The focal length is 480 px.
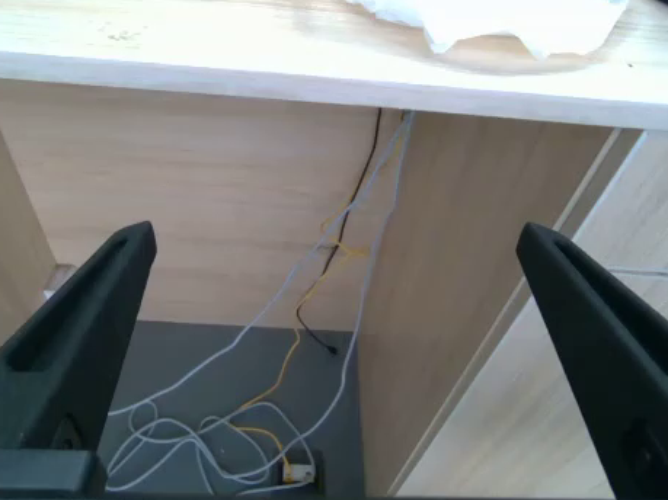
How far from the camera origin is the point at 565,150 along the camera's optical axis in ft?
1.391

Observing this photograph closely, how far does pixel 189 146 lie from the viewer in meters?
0.938

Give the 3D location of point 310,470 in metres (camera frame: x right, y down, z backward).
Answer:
(-0.053, 0.497, -1.112)

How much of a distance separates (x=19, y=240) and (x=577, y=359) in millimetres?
1127

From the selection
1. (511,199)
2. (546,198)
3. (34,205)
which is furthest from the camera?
(34,205)

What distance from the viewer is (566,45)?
325 mm

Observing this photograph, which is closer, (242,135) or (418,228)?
(418,228)

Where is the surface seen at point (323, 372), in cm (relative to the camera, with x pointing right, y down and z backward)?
(-2.6, 31.5, -126.6)

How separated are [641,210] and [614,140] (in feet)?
0.189

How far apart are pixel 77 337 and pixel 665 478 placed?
0.330 feet

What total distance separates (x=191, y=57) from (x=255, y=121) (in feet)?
2.068

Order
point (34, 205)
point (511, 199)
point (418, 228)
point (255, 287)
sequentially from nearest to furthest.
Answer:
point (511, 199), point (418, 228), point (34, 205), point (255, 287)

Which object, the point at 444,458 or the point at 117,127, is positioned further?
the point at 117,127

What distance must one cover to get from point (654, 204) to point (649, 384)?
339 mm

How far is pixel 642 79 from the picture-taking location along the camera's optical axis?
1.128 ft

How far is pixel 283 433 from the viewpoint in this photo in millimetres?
1156

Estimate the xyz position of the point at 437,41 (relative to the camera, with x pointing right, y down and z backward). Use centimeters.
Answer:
(6.3, -12.8, -31.1)

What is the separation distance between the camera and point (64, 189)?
39.62 inches

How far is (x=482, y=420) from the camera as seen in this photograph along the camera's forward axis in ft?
2.075

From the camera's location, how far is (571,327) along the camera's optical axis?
0.113 metres

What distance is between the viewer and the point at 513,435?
2.176 feet

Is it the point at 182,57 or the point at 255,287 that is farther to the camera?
the point at 255,287

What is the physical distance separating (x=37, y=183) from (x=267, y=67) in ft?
2.999
